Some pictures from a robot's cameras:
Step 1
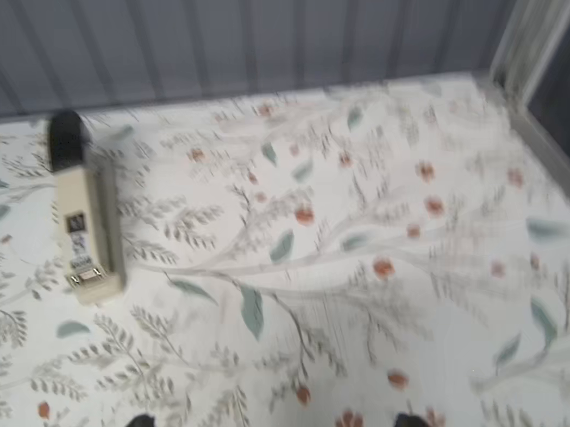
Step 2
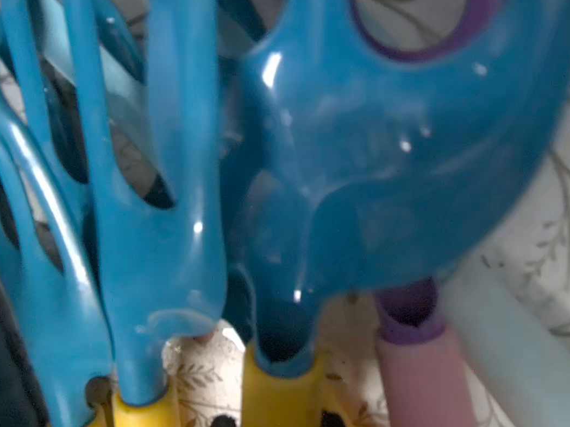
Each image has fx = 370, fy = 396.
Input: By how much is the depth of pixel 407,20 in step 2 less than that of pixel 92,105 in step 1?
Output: 322mm
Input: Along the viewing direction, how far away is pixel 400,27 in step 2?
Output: Roughly 99mm
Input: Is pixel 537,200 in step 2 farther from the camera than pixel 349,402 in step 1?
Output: No
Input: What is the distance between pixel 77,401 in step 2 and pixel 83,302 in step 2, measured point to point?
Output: Roughly 38mm
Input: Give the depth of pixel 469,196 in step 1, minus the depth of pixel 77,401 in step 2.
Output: 211mm
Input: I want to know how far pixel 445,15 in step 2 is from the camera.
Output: Roughly 97mm
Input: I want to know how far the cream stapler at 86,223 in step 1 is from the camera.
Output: Roughly 254mm
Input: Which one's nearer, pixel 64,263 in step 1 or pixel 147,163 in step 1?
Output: Pixel 64,263 in step 1
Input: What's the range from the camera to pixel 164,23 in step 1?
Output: Roughly 405mm
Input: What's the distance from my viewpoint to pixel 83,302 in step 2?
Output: Roughly 96mm
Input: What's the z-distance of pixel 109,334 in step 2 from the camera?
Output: Roughly 98mm
